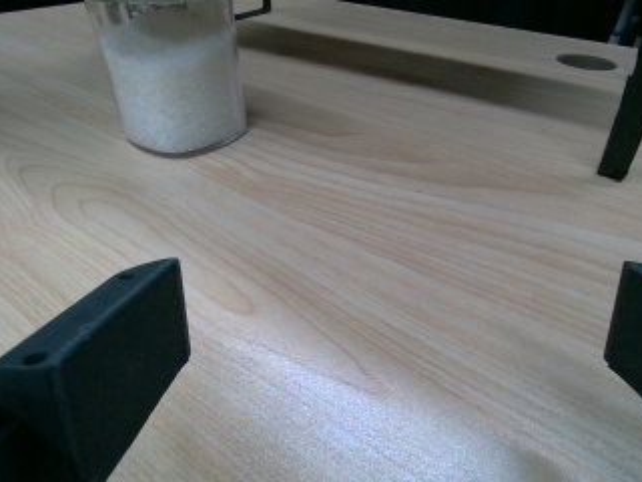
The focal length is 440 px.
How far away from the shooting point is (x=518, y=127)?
13.58 inches

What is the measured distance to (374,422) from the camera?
15.4 cm

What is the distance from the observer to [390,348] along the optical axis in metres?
0.179

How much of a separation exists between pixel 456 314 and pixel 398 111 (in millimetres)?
230

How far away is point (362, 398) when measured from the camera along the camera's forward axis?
0.161 meters

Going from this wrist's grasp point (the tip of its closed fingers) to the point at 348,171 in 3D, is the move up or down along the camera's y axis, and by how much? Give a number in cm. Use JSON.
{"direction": "up", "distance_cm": 5.3}

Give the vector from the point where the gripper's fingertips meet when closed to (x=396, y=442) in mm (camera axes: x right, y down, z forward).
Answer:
(8, 63, 36)

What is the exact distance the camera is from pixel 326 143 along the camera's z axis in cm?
32.5

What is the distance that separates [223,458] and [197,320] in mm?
64

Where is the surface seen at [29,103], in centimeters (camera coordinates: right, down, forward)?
(-24.6, -11.7, 38.9)

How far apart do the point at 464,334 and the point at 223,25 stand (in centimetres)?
24.7

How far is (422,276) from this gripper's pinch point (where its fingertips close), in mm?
106

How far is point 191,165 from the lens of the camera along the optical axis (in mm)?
302

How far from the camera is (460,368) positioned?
0.170m

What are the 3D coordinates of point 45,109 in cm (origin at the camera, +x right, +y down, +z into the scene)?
(-22.7, -10.9, 37.8)

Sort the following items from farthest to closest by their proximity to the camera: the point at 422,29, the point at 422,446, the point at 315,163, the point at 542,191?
1. the point at 422,29
2. the point at 315,163
3. the point at 542,191
4. the point at 422,446

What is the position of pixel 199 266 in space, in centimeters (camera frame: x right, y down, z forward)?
(-5.9, 1.2, 22.2)

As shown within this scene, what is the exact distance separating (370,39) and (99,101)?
0.331 meters

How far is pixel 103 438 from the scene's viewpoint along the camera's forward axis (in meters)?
0.068

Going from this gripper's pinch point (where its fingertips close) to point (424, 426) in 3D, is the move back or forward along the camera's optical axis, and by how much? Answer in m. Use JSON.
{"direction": "forward", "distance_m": 0.040}

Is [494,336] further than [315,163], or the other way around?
[315,163]

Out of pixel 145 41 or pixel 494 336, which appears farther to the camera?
pixel 145 41

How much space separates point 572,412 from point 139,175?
0.893ft

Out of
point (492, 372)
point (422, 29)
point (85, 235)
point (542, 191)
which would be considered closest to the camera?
point (492, 372)

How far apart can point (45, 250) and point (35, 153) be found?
0.395 feet

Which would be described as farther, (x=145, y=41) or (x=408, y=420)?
(x=145, y=41)

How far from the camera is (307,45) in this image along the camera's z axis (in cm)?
53.0
